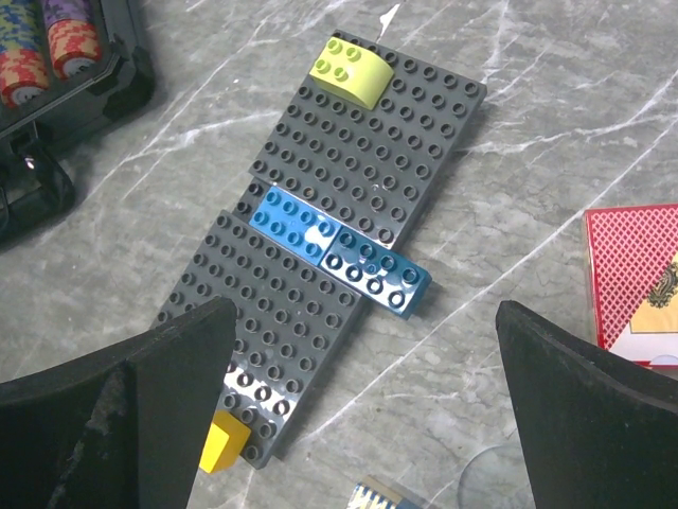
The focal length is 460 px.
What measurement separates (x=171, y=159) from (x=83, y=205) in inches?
3.68

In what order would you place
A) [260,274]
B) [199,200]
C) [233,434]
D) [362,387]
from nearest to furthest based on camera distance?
[233,434] < [362,387] < [260,274] < [199,200]

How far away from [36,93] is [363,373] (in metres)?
0.345

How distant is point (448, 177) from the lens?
12.28 inches

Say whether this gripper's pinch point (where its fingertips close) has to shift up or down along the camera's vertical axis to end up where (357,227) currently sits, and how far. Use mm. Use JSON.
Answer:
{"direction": "up", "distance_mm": 36}

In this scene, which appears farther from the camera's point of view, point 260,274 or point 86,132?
point 86,132

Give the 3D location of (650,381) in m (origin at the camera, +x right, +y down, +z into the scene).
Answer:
(0.056, 0.023, 0.078)

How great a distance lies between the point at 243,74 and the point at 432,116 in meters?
0.179

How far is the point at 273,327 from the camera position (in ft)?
1.019

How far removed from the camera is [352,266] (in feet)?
0.936

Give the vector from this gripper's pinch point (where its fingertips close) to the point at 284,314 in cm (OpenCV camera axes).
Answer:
(-4.3, 2.1, 15.6)

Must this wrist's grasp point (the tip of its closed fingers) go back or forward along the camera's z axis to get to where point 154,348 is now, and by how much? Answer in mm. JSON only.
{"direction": "back", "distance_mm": 46}

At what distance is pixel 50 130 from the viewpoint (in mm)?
406

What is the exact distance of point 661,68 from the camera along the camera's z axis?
27.7cm

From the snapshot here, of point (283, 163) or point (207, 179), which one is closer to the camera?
point (283, 163)

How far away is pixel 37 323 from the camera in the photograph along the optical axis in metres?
0.411

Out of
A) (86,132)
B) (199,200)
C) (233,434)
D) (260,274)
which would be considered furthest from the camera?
(86,132)

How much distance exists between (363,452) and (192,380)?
202mm

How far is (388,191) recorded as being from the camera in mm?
304

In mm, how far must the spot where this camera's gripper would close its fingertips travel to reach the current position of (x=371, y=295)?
130

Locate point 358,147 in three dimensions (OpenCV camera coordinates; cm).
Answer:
(1.4, -7.3, 31.5)

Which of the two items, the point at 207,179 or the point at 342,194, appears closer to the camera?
the point at 342,194

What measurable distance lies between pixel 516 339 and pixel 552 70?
0.830ft

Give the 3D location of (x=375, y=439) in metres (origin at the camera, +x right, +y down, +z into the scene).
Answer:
(0.024, 0.117, 0.291)

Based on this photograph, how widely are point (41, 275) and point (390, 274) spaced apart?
1.058 ft

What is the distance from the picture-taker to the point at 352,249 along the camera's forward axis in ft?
0.958

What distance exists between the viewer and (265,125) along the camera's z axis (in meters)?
0.375
